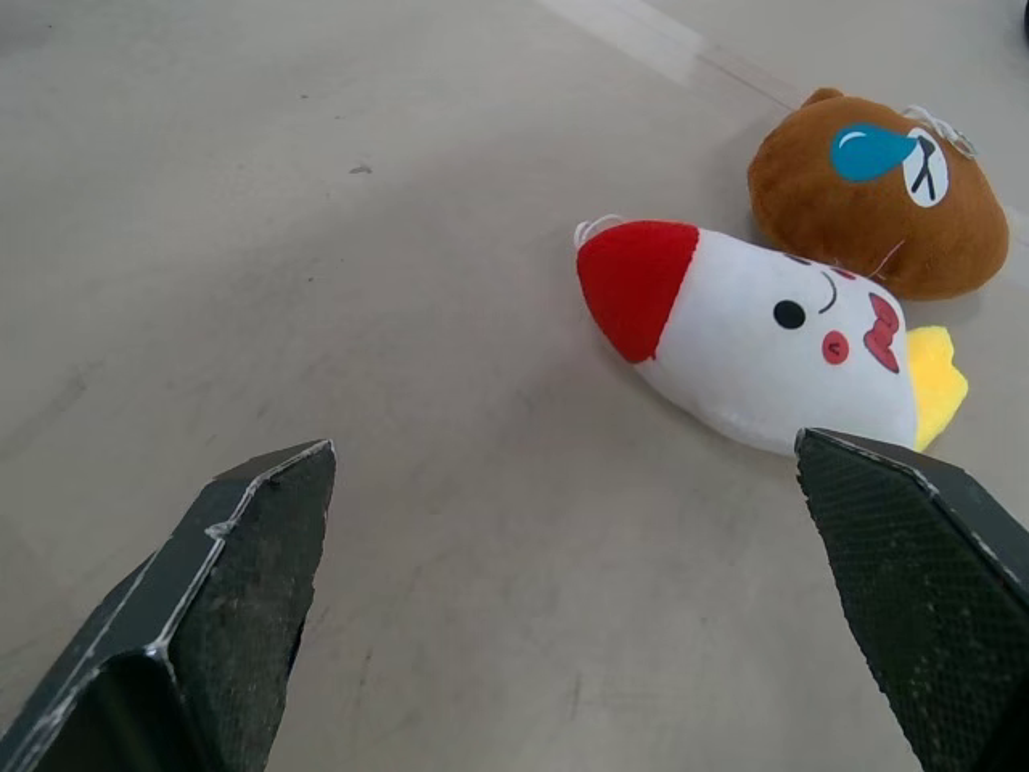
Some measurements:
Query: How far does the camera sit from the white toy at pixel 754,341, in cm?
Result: 17.7 cm, roughly.
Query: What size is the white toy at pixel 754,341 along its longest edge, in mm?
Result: Best guess, 99 mm.
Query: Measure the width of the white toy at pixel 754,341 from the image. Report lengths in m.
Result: About 0.057 m, judging by the image.
